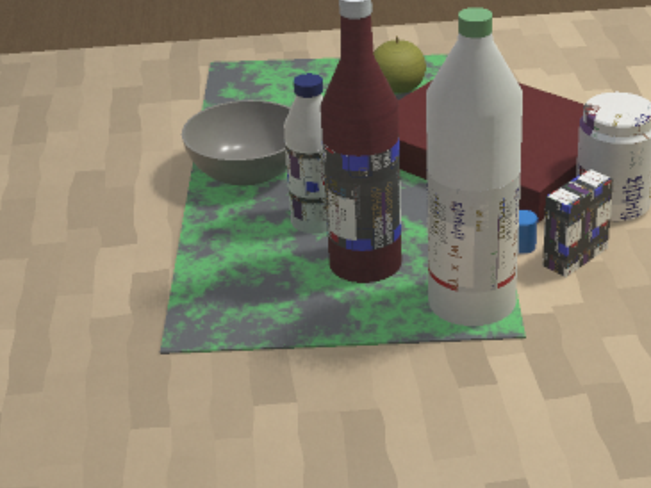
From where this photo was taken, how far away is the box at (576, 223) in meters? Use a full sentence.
The box at (576, 223) has a depth from the camera of 1.36 m.
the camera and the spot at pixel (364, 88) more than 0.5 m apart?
yes
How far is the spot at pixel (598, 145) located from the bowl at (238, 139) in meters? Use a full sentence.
The segment joining the spot at pixel (598, 145) and the bowl at (238, 139) has a length of 0.44 m.
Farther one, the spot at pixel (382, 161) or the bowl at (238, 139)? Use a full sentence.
In terms of distance to the camera, between the spot at pixel (382, 161) and the bowl at (238, 139) the larger belongs to the bowl at (238, 139).
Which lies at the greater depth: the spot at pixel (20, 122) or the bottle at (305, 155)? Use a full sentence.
Measured from the camera, the farther of the spot at pixel (20, 122) and the bottle at (305, 155) is the spot at pixel (20, 122).
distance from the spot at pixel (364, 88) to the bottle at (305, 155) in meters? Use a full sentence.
The Euclidean distance from the spot at pixel (364, 88) to the bottle at (305, 155) measures 0.16 m.
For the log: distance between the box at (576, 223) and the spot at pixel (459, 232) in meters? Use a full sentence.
Between the box at (576, 223) and the spot at pixel (459, 232), the distance is 0.16 m.
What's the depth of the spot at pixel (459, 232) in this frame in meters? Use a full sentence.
The spot at pixel (459, 232) is at a depth of 1.26 m.
